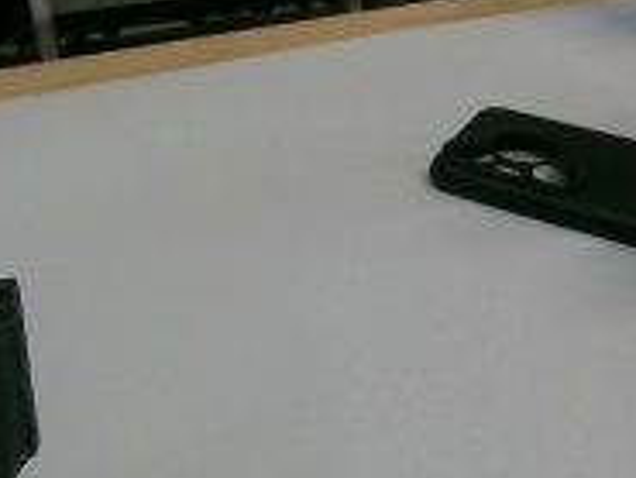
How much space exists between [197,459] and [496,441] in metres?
0.084

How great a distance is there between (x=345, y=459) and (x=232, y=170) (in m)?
0.167

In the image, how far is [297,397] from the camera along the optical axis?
22.2 centimetres

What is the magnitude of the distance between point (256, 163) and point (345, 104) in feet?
0.250

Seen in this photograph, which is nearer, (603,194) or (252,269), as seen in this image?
(252,269)

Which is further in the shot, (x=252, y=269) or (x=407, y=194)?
(x=407, y=194)

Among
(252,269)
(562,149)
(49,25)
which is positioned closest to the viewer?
(252,269)

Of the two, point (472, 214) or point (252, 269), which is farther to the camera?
point (472, 214)

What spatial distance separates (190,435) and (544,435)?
0.333 feet

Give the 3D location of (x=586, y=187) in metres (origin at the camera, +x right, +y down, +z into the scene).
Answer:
(0.111, -0.021, 0.308)

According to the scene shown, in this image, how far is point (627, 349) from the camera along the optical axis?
0.792 feet

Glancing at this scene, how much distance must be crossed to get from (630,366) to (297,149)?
0.594 ft

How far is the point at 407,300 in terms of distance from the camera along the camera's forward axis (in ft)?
0.855

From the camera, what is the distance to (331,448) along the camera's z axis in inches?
8.13

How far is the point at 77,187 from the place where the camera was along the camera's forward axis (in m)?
0.323

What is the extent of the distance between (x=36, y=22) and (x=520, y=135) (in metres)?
1.507

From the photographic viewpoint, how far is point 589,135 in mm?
345

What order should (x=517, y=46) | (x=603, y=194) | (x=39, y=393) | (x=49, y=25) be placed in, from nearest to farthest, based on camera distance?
(x=39, y=393) < (x=603, y=194) < (x=517, y=46) < (x=49, y=25)

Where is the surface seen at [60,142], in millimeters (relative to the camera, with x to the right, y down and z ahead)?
(-121, -45, 357)

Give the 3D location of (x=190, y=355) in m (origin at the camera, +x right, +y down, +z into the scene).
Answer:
(-0.040, 0.037, 0.237)

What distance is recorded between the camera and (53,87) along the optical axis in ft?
1.489

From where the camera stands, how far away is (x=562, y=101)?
40.0cm

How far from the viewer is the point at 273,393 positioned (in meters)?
0.224
